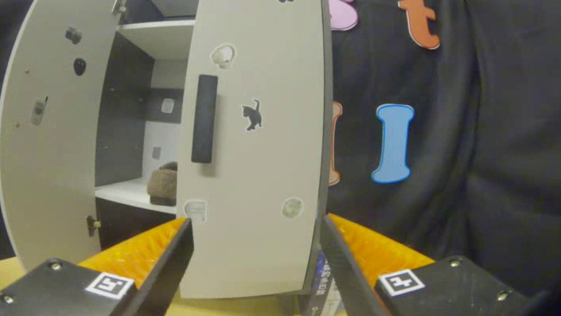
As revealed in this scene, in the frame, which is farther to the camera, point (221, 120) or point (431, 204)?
point (431, 204)

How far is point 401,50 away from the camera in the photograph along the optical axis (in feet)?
2.559

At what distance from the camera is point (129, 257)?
9.4cm

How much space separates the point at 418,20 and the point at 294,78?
30.80 inches

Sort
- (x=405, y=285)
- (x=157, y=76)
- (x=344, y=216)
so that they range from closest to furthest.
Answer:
(x=405, y=285) < (x=157, y=76) < (x=344, y=216)

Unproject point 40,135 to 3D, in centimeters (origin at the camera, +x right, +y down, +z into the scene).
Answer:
(-39.1, -1.8, 28.0)

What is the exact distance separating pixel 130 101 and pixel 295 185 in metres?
0.524

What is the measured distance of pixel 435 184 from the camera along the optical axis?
0.872 meters

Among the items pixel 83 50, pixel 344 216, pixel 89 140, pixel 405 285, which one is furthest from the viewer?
pixel 344 216

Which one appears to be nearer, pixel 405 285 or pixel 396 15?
pixel 405 285

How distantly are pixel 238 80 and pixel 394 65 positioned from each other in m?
0.667

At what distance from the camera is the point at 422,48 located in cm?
79.0

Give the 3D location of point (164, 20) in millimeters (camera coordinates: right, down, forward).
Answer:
(-381, -504, 657)

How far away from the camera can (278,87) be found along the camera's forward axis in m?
0.409

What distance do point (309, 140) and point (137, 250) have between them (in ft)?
1.228

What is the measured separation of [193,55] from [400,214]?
0.907 meters

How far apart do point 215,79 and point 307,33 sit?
0.695ft

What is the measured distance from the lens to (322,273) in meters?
0.472

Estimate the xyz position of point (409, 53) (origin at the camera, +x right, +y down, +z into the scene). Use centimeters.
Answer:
(49.4, -41.0, 78.5)

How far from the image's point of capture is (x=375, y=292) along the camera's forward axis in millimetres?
80

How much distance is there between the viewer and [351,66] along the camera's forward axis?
2.525 feet

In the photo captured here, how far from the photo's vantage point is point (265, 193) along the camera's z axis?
420 millimetres

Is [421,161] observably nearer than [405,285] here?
No
